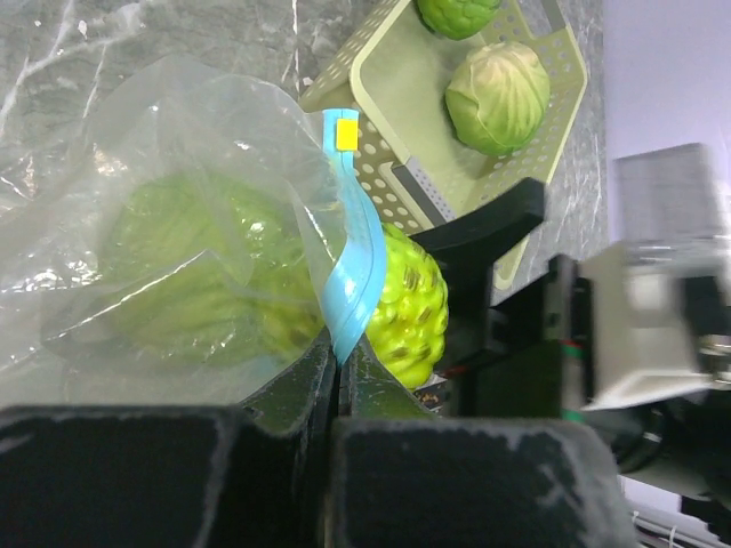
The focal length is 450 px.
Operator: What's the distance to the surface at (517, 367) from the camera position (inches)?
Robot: About 6.7 in from the camera.
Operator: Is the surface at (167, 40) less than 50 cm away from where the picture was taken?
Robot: yes
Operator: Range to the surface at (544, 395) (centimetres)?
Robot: Somewhere near 15.1 cm.
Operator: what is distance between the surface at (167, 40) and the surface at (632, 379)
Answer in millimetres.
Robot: About 292 mm.
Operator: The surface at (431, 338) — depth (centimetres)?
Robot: It's 17.2 cm away.
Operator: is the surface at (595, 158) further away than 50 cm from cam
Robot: yes
